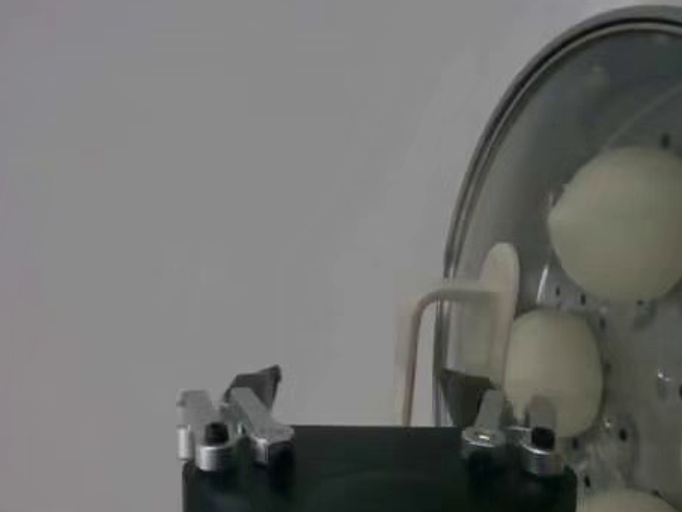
### Pick the farther one: the spot at pixel (619, 368) or the spot at pixel (2, 461).
The spot at pixel (2, 461)

### What's the range from the camera to the spot at pixel (157, 490)?
56.4 cm

### What is the distance between the spot at pixel (431, 258) and the spot at pixel (2, 461), measured point to point?
53.2 cm

### From this vantage point, how far off is the spot at pixel (194, 65)?
50.8 cm

